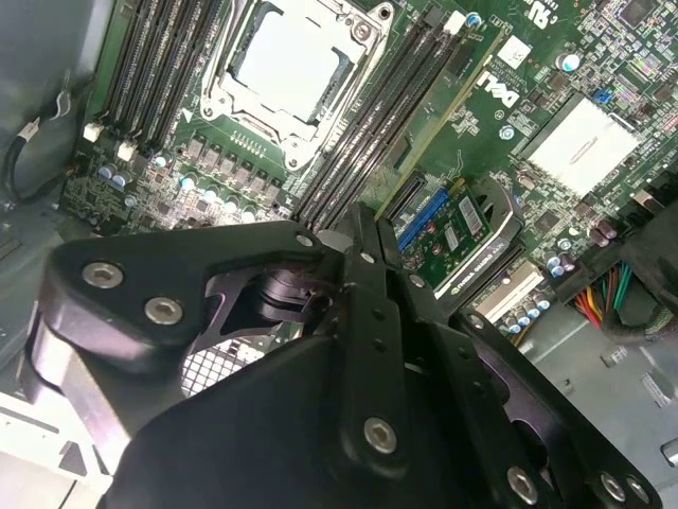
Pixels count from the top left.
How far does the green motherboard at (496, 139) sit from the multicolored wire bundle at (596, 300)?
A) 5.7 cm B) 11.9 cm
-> B) 11.9 cm
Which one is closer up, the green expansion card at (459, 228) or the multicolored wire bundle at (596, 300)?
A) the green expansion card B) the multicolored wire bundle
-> A) the green expansion card
